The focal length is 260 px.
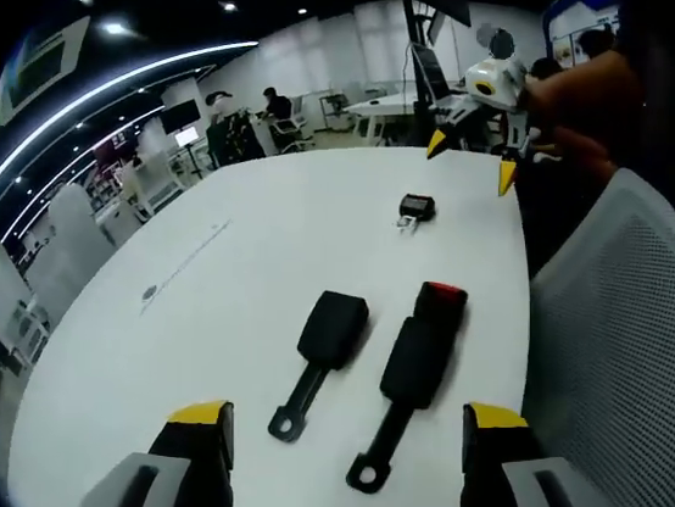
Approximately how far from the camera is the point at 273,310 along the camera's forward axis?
1.000 ft

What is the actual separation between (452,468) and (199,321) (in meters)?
0.35

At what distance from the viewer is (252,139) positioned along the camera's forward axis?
268.8cm

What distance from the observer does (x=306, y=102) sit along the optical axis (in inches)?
133.25

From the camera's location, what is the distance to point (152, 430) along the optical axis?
0.19 meters

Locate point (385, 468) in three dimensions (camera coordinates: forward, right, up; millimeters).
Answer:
(142, 35, -161)

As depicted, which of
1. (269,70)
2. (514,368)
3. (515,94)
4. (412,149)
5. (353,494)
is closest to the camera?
(353,494)

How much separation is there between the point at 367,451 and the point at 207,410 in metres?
0.14

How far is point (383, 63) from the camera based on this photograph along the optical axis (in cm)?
289.8

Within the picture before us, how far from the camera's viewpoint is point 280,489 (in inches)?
5.55

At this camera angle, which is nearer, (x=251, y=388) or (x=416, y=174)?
(x=251, y=388)

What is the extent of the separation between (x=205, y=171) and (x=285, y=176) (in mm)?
2881

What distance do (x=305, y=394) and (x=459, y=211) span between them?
34.8 cm

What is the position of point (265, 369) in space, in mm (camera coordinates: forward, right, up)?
(240, -76, -119)

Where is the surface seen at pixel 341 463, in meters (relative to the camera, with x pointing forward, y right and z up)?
(0.155, 0.002, -0.166)

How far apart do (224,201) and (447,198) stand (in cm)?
55.6

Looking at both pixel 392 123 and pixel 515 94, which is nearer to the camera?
pixel 515 94

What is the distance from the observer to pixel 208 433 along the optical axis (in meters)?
0.07

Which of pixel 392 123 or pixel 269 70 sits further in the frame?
pixel 269 70

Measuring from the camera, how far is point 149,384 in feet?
0.80

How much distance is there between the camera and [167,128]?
2.47 metres

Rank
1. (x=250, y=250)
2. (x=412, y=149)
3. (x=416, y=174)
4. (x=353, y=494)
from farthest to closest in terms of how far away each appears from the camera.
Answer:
(x=412, y=149), (x=416, y=174), (x=250, y=250), (x=353, y=494)

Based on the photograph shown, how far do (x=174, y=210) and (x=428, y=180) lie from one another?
804mm
